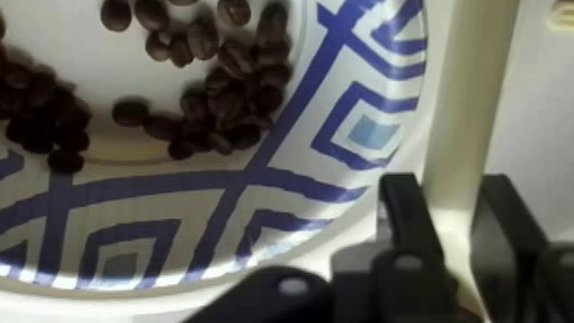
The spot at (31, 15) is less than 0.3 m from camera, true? Yes.
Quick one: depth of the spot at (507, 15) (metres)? 0.141
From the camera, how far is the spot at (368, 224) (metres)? 0.268
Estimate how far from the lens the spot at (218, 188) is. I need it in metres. 0.250
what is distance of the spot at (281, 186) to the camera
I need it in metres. 0.242
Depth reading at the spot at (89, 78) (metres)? 0.230
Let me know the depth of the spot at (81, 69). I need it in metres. 0.228
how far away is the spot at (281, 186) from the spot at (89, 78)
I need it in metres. 0.063
